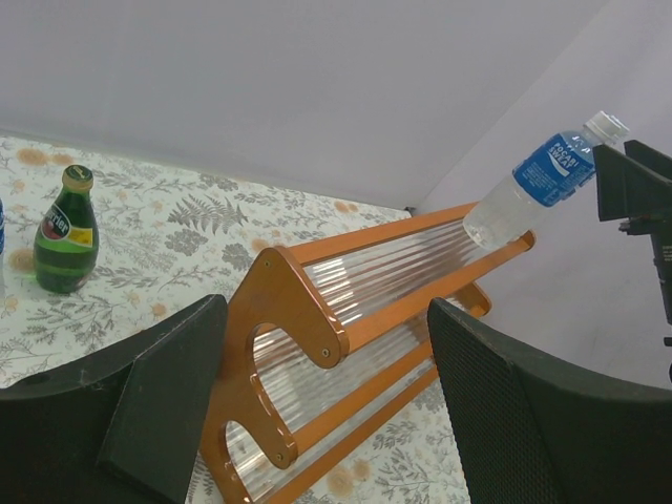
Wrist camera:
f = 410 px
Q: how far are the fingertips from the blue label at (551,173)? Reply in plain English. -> The distance from the fingertips to the blue label at (551,173) is 44.5 centimeters.
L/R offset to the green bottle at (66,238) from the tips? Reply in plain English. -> The left-right offset of the green bottle at (66,238) with respect to the end effector is 29.4 centimeters left.
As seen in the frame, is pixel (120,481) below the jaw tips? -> Yes.
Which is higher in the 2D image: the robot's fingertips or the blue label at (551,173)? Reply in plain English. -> The blue label at (551,173) is higher in the 2D image.
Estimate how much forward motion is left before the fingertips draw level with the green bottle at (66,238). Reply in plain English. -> Along where the gripper points, the separation between its tips and the green bottle at (66,238) is 22.4 centimeters.
